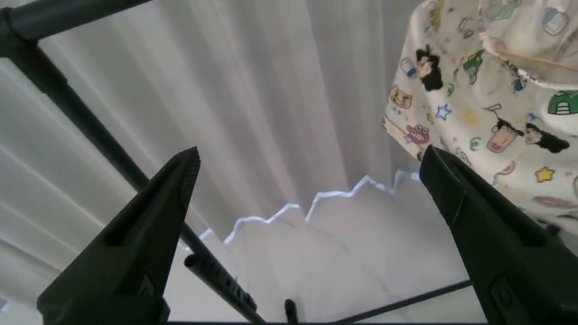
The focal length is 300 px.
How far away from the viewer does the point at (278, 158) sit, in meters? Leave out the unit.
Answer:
1.209
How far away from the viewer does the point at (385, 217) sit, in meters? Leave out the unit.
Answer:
1.282
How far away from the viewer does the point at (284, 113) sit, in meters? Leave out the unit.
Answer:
1.095
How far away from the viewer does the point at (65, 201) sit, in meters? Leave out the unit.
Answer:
1.122
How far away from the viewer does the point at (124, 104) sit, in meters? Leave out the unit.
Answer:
0.955
